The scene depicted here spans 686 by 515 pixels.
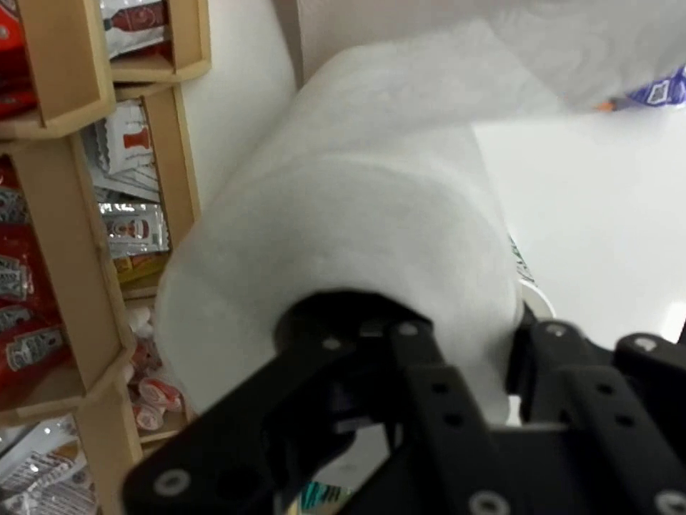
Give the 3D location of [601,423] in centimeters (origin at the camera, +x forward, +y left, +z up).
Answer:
(8.8, -4.4, -2.8)

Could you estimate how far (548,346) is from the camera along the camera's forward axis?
12.5cm

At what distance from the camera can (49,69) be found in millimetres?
235

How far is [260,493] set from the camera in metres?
0.084

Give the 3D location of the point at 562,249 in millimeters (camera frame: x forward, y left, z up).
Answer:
(416, -175, 6)

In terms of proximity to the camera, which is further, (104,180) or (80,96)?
(104,180)

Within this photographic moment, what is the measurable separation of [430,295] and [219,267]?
0.185 ft

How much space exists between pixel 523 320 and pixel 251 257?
75 mm

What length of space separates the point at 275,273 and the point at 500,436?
2.77 inches

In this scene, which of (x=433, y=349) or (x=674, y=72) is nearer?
(x=433, y=349)

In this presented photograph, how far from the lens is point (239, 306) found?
5.71 inches

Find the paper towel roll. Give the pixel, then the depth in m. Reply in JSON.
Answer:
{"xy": [322, 222], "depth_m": 0.132}

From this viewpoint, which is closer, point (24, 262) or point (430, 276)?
point (430, 276)

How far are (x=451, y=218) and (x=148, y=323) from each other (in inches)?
15.92

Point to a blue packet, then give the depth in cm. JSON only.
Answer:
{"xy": [669, 91], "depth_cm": 32.1}

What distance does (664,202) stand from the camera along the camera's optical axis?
0.385 m

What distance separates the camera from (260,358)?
0.152 meters

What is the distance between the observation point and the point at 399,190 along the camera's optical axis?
12.7 cm

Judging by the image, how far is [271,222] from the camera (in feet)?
0.442
